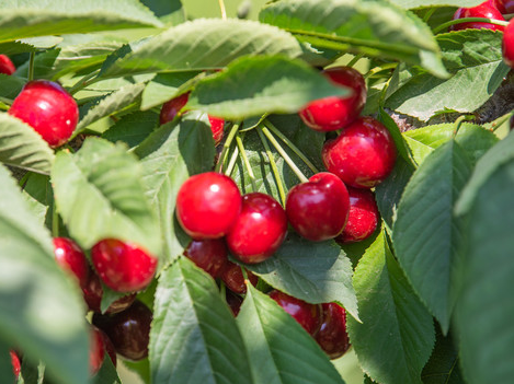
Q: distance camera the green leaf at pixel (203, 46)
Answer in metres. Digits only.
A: 0.285
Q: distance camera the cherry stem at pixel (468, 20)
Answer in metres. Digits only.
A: 0.334
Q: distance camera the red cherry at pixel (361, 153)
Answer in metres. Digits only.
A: 0.311
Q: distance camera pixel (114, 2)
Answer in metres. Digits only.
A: 0.287
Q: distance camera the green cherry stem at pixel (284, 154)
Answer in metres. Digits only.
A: 0.323
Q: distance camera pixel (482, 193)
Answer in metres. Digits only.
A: 0.233
